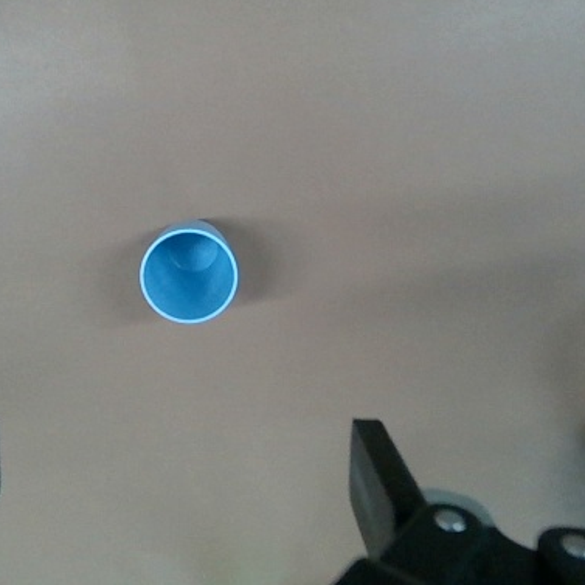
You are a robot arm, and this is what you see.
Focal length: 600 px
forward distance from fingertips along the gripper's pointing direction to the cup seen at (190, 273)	16.3 in.
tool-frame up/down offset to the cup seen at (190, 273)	Down: 1.8 in.
